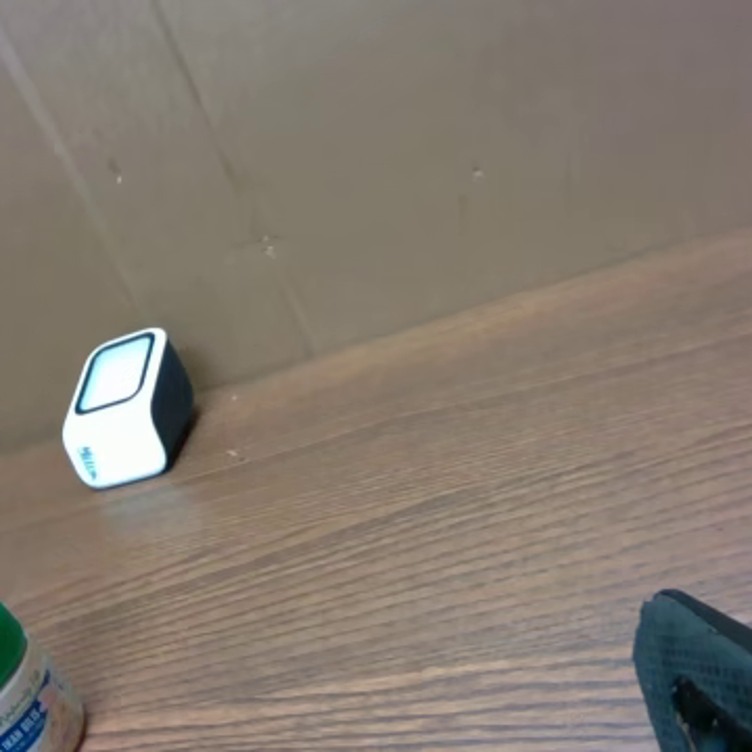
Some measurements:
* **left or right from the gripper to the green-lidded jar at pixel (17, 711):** left
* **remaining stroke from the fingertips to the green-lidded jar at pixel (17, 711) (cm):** 14.5
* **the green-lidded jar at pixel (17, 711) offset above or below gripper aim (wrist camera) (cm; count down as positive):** 20.0
